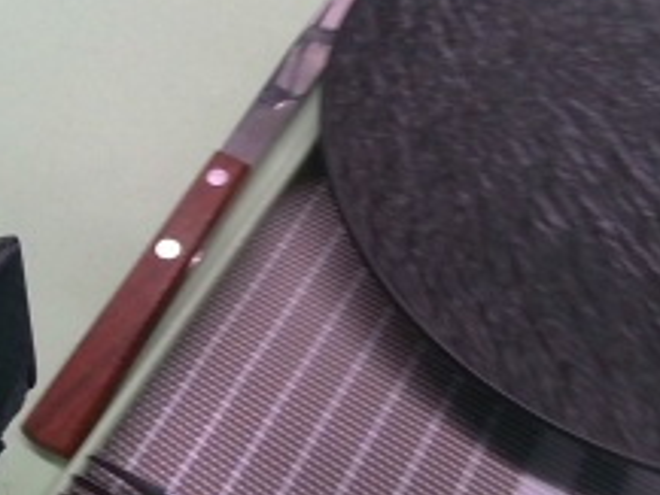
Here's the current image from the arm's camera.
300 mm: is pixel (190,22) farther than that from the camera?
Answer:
no
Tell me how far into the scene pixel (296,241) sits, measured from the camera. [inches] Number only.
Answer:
8.1
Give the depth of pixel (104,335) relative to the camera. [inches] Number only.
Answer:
7.3
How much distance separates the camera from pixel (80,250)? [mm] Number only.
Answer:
204
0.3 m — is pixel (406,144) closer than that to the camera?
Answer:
yes
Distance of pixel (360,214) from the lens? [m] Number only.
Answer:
0.183
